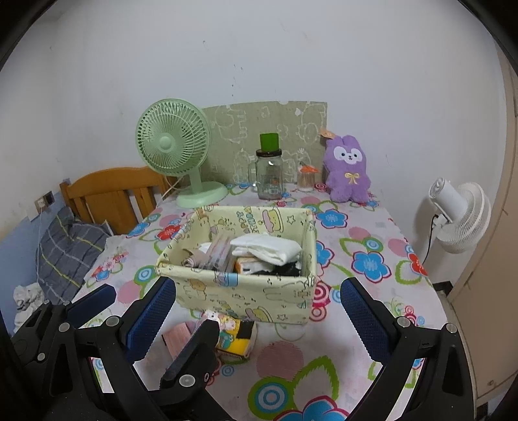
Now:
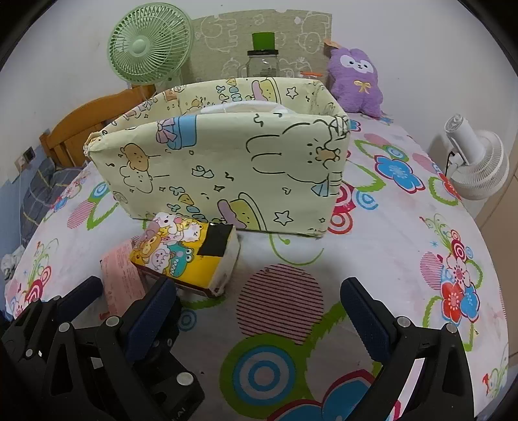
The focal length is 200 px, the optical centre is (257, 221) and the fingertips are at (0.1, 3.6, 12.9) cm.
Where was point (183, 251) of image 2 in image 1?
[227, 335]
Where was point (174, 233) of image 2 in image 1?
[219, 324]
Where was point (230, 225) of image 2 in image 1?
[252, 321]
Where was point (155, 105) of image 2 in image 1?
[193, 225]
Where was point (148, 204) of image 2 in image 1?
[199, 305]
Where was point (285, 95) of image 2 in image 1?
[285, 222]
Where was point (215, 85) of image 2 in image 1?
[235, 210]
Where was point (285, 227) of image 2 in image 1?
[283, 321]
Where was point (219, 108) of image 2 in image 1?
[244, 246]
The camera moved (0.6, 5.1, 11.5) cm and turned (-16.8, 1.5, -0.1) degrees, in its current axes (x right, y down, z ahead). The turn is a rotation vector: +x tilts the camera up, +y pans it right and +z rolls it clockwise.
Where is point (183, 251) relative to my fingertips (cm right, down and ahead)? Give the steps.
In image 1: (227, 335)
Lens distortion: noticeable, but triangulation still works here
With the camera's turn undone = (227, 335) rotated by (16.8, -1.5, 0.1) degrees = (225, 267)
Disparity in x = 225 - 183 = 42 px
Pixels from centre = 225 - 257 = -32 px
Depth = (focal length · move right - pixels from centre · move ahead) / disparity = (200 · 0.6 - (-32) · 11.5) / 42 = (120 - (-368)) / 42 = 488 / 42 = 11.6 cm
Right of the camera ≈ -4.6 cm
Down from the camera ≈ 1.8 cm
Offset = (right, down, depth) - fingertips = (-4.6, 1.8, 11.6) - (0.1, 3.6, 12.9) = (-4.7, -1.8, -1.3) cm
Between the fingers? no
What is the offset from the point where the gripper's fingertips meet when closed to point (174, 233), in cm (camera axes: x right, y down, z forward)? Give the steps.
In image 1: (219, 324)
Lens distortion: noticeable, but triangulation still works here
With the camera's turn undone = (219, 324) rotated by (16.8, -1.5, 0.1) degrees = (217, 258)
Disparity in x = 217 - 174 = 43 px
Pixels from centre = 217 - 257 = -40 px
Depth = (focal length · move right - pixels from centre · move ahead) / disparity = (200 · 0.6 - (-40) · 11.5) / 43 = (120 - (-460)) / 43 = 580 / 43 = 13.5 cm
Right of the camera ≈ -6.0 cm
Down from the camera ≈ 0.8 cm
Offset = (right, down, depth) - fingertips = (-6.0, 0.8, 13.5) - (0.1, 3.6, 12.9) = (-6.1, -2.8, 0.6) cm
Between the fingers? no
